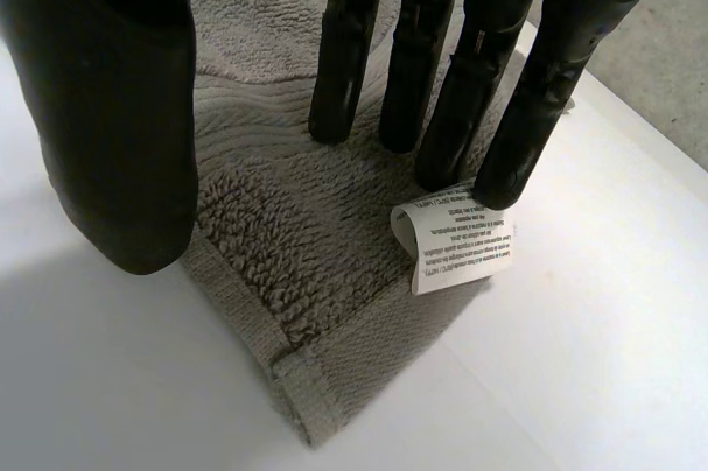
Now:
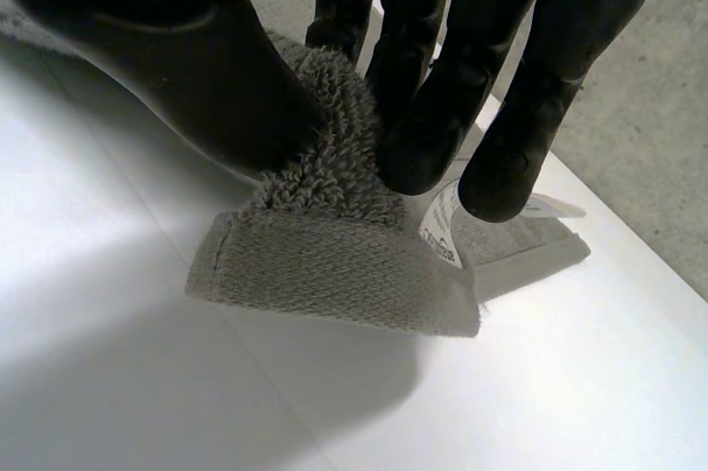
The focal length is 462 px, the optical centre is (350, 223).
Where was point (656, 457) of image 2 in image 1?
[674, 285]
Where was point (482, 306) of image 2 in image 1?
hidden
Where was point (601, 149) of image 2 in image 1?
[612, 39]
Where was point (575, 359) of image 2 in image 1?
[589, 199]
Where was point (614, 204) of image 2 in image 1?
[627, 96]
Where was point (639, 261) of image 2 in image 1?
[655, 145]
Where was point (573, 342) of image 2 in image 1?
[586, 186]
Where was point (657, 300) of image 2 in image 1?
[674, 176]
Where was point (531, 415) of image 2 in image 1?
[544, 231]
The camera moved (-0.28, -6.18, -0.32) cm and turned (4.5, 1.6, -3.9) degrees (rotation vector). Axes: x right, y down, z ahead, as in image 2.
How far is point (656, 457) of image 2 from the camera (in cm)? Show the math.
Match in image 1: (674, 285)
Lens distortion: small
Corrected for the turn = (674, 285) rotated by (-4.5, -1.6, 3.9) degrees = (654, 342)
Disparity in y = 342 - 457 = -115 px
Pixels from centre = 342 - 223 = 119 px
Depth = (focal length * move down - pixels from centre * move ahead) / disparity = (462 * (-6.18) - 119 * (-0.32)) / (-115) = (-2855.16 - (-38.08)) / (-115) = -2817.08 / (-115) = 24.5 cm
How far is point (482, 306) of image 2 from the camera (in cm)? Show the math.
Match in image 1: hidden, so can't triangulate
Estimated depth ≈ 24.5 cm
